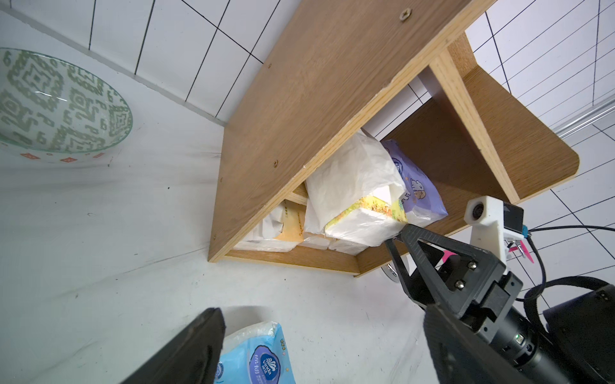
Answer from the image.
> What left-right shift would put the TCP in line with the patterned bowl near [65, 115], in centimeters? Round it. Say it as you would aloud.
Left twenty-nine centimetres
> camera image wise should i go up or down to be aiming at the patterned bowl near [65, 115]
Up
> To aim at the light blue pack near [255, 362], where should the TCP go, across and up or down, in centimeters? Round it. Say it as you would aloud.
Left seven centimetres, then down seventeen centimetres
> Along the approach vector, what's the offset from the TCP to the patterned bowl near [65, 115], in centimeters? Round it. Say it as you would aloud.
Nineteen centimetres
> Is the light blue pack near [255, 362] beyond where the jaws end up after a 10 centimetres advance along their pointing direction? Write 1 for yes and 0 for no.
0
